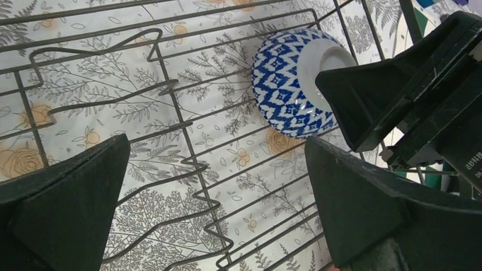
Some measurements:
The separation between the fingertips and the bowl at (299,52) measures 6.2 inches.
